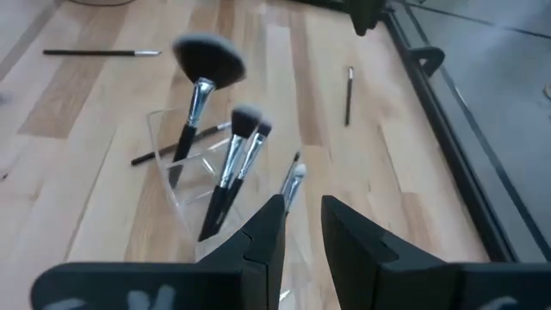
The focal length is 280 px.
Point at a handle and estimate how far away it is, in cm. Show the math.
Position in the image: (220, 192)
Opposite edges: (207, 238), (222, 188)
Size in the image = √((222 − 207)² + (238 − 188)²) = 52 px
Physical size ≈ 4.5 cm
Depth = focal length × physical size ÷ size in the image = 280 × 4.5 ÷ 52 = 24.2 cm
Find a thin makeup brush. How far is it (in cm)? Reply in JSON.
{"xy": [245, 114], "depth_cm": 22.5}
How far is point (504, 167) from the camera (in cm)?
177.6
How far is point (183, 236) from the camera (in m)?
0.265
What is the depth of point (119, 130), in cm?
31.3
